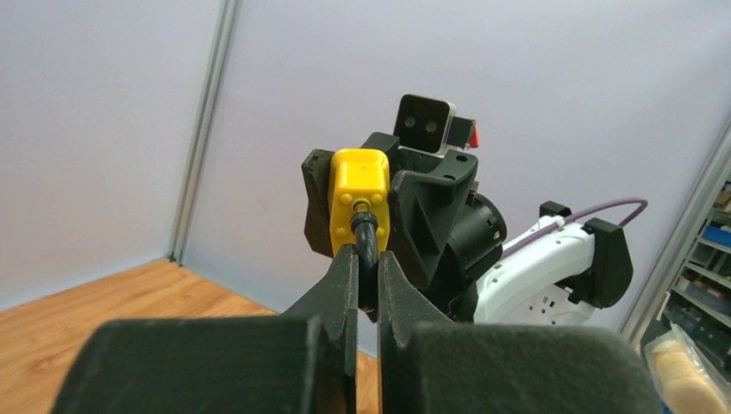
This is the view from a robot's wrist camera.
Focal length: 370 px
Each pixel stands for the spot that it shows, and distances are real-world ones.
- range the spot at (118, 28) to the spot at (589, 79): 834 millimeters.
- nearest to cam (the spot at (448, 143)|the spot at (118, 28)): The spot at (448, 143).
- which farther the spot at (487, 306) or the spot at (517, 186): The spot at (517, 186).
- distance the spot at (517, 186) to the spot at (702, 320): 4799 millimeters.
- lens-to-spot at (50, 153) distance: 595 millimeters.
